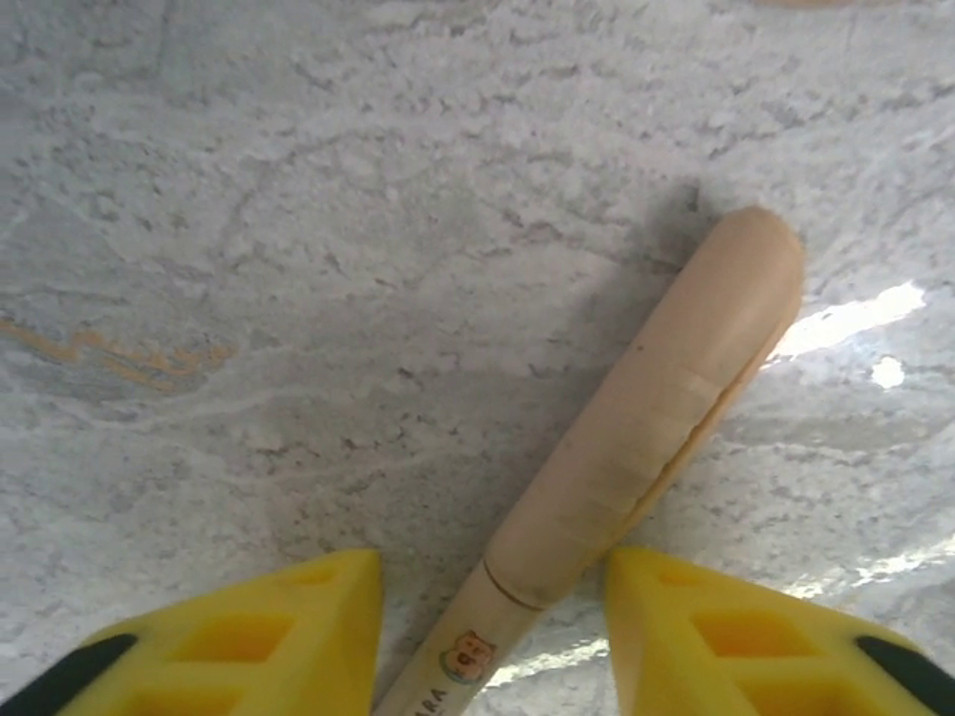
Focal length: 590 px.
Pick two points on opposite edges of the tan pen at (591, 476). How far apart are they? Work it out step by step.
Actual size ≈ 1.4 cm
Endpoints: (555, 450), (643, 513)
Size in the image = √((643 - 555)² + (513 - 450)²) = 108 px
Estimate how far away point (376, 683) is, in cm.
10.0
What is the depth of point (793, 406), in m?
0.084
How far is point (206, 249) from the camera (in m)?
0.076
